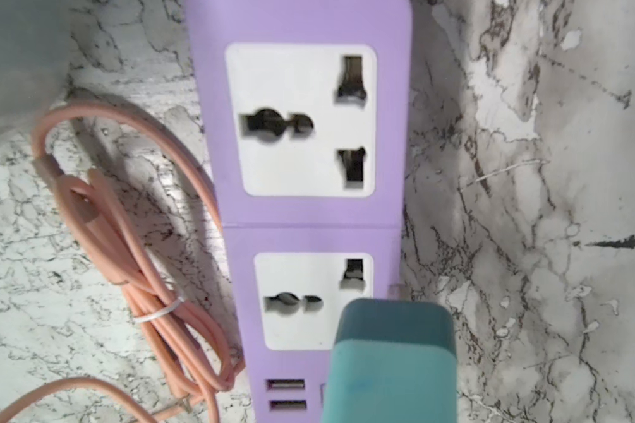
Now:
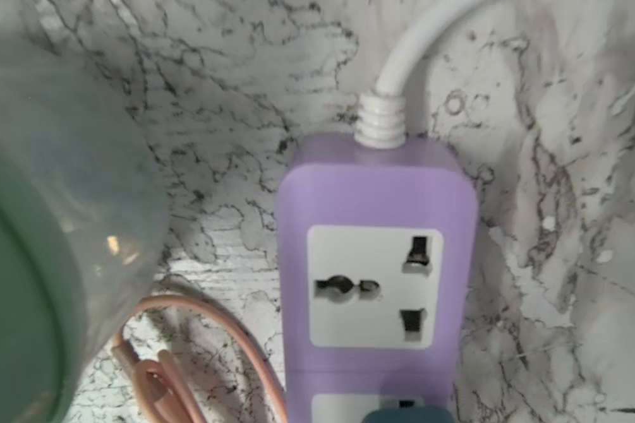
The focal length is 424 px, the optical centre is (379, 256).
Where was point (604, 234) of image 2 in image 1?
[569, 8]
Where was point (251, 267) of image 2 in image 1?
[164, 75]
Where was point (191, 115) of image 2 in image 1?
out of view
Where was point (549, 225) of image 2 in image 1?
out of view
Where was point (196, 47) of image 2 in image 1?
out of view
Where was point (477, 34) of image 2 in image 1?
out of view
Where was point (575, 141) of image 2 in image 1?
out of view
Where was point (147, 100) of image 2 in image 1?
out of view
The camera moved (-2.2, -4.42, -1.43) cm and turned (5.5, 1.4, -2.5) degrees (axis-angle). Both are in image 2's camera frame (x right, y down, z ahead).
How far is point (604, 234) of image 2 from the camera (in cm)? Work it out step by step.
In image 1: (569, 8)
Lens distortion: small, but non-square pixels can throw off triangulation
Depth by eye ≈ 14.1 cm
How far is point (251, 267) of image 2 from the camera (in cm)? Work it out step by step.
In image 1: (164, 75)
Lens distortion: small, but non-square pixels can throw off triangulation
Depth by eye ≈ 14.2 cm
